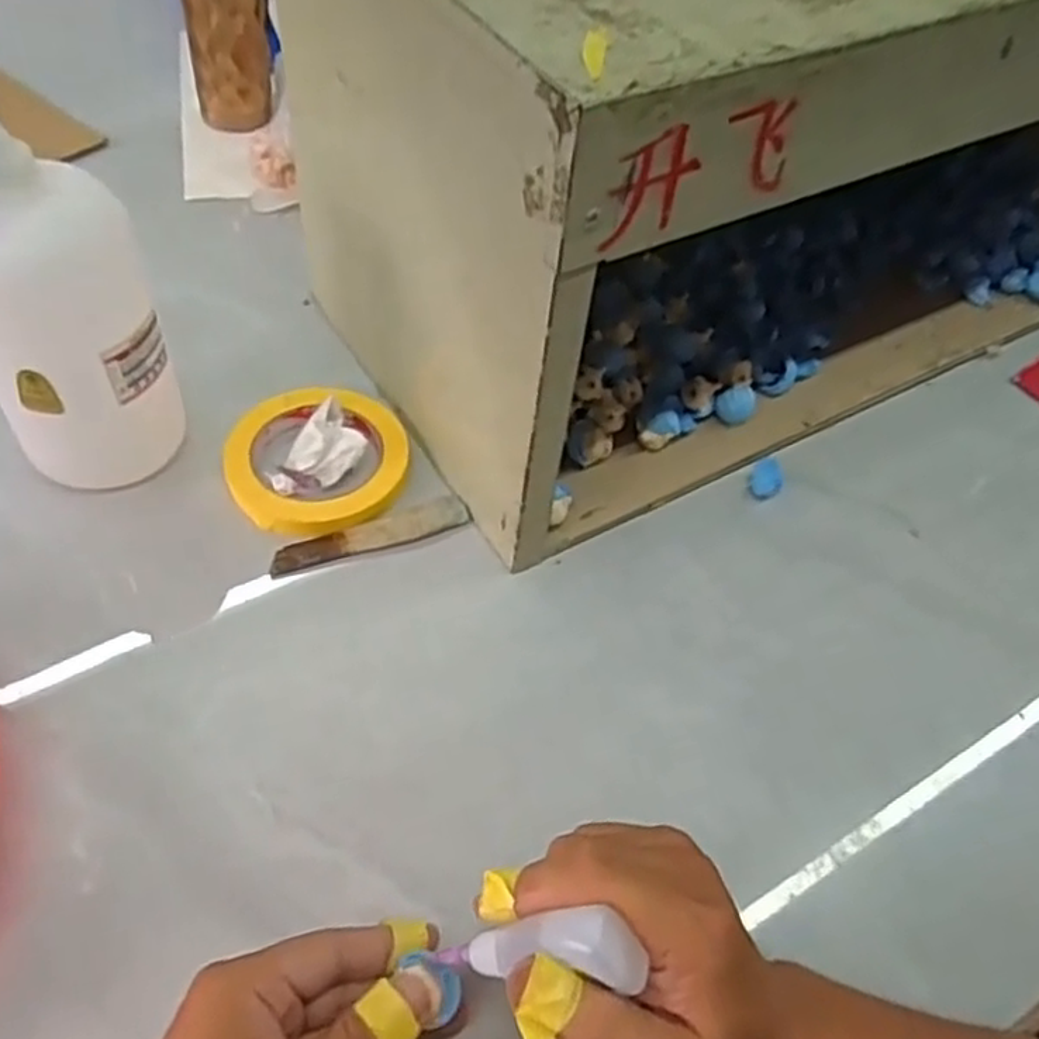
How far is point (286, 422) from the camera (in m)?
0.548
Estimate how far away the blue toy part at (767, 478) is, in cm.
57.9
